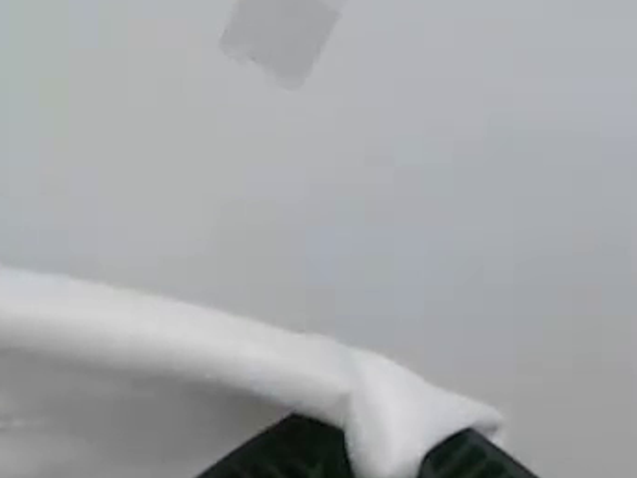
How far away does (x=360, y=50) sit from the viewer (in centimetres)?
54.4

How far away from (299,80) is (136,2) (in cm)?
10.7

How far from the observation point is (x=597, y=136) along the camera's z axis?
0.540m

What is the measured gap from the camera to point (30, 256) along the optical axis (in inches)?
23.22

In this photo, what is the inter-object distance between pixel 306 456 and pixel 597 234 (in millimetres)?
492

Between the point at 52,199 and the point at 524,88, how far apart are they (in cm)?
31.7

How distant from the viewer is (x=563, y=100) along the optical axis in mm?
537

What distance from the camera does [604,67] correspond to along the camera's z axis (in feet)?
1.728

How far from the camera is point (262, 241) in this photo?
587mm

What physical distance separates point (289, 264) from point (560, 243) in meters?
0.190

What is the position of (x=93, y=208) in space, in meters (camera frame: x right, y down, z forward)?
(-0.146, -0.020, 0.581)

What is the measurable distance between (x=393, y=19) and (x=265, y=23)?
0.081 m

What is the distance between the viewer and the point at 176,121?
562 millimetres

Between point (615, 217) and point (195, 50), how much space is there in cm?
29.9

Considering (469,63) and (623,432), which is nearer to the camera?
(469,63)

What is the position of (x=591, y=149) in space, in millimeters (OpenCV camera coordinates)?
(182, -61, 543)

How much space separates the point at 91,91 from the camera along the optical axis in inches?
21.79

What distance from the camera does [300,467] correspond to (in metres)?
0.108

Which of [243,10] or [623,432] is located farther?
[623,432]

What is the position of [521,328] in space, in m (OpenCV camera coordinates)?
(0.146, 0.065, 0.589)
